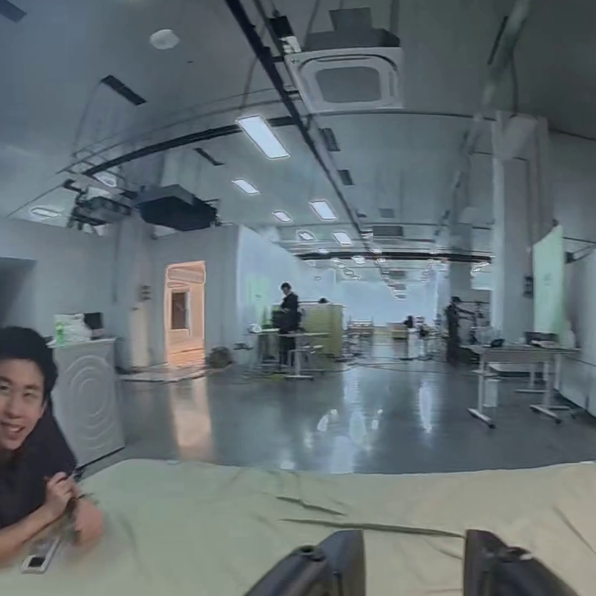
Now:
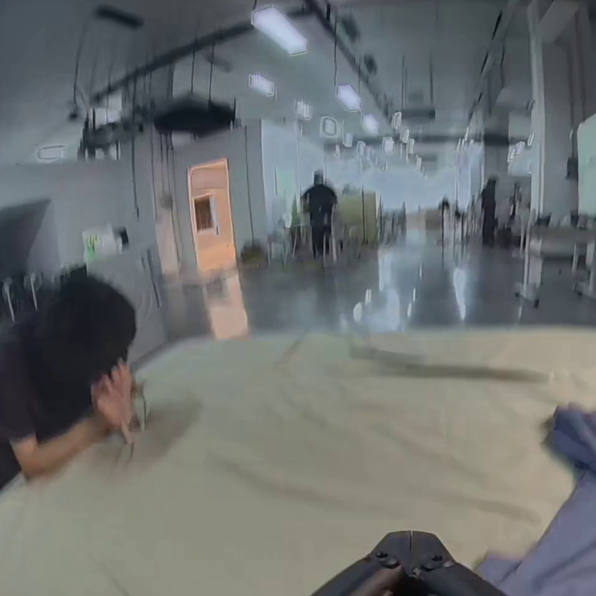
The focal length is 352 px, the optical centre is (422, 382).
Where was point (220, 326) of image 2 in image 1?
[183, 429]
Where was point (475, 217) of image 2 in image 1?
[440, 335]
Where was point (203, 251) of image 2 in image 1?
[174, 348]
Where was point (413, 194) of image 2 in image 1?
[381, 309]
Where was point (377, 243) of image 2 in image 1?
[342, 358]
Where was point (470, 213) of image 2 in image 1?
[434, 331]
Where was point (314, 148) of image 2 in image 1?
[289, 255]
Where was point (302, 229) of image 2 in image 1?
[269, 339]
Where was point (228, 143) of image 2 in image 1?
[207, 242]
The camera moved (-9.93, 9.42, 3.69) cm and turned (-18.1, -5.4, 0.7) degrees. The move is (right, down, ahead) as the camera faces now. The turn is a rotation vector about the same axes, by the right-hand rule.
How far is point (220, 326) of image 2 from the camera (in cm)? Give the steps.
Same point in image 1: (183, 429)
Lens distortion: too large to triangulate
Depth: about 290.0 cm
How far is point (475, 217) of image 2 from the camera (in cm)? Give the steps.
Same point in image 1: (440, 335)
Lens distortion: too large to triangulate
Depth: about 655.2 cm
